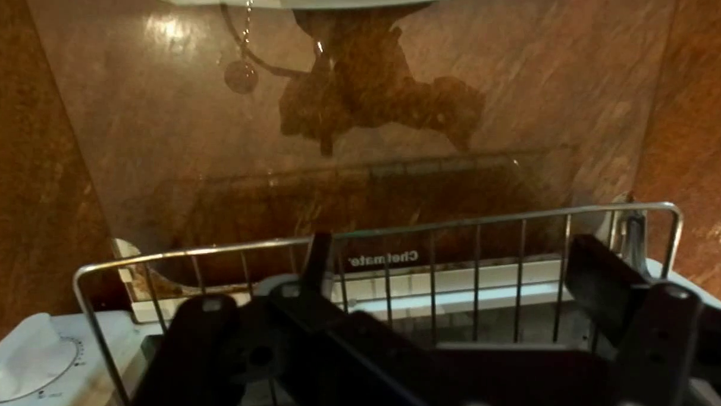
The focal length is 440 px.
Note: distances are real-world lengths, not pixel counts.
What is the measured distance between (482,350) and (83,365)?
0.665ft

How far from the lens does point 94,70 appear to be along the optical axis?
8.69 inches

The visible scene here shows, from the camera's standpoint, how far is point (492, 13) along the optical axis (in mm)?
220

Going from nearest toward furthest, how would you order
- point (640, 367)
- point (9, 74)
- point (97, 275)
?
1. point (640, 367)
2. point (9, 74)
3. point (97, 275)

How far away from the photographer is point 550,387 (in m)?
0.084

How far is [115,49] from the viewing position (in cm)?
21.7

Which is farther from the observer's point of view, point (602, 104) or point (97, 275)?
point (97, 275)

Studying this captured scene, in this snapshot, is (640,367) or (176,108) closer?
(640,367)

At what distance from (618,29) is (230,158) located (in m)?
0.219

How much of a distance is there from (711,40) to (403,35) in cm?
16.8

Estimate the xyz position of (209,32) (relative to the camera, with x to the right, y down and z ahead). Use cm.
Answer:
(-7.5, -8.4, 21.7)

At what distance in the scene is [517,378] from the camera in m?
0.087

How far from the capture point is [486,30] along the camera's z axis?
0.223 metres

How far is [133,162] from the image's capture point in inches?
9.49

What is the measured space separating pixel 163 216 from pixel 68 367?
87 mm

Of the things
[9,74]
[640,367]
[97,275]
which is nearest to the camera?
[640,367]

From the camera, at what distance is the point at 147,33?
0.707ft

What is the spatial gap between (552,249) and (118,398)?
0.257 metres

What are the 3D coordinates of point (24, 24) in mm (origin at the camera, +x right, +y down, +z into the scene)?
(-161, -86, 210)

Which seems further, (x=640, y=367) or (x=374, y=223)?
(x=374, y=223)

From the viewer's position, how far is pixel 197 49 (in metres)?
0.219

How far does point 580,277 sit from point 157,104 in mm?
213

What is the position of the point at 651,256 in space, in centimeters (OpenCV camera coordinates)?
(19.7, 3.6, 29.4)
